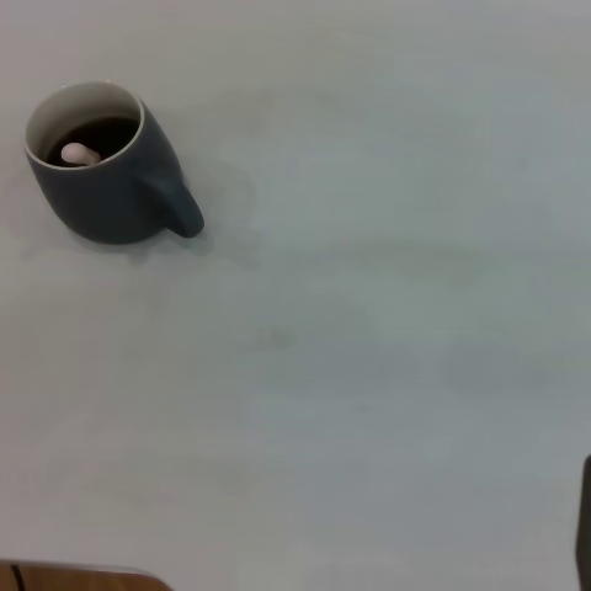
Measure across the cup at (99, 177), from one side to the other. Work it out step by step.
Actual size ~ 9.3 cm
Edges: (48, 203), (169, 142)
Apparent size = sqrt((169 - 48)**2 + (203 - 142)**2) = 136 px
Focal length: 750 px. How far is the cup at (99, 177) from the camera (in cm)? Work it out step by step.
Distance from the camera = focal length * actual size / apparent size = 750 * 9.3 / 136 = 51.3 cm
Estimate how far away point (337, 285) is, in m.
0.549
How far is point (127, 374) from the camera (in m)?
0.515
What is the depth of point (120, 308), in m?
0.541
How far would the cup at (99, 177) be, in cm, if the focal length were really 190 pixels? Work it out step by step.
Distance from the camera = focal length * actual size / apparent size = 190 * 9.3 / 136 = 13.0 cm
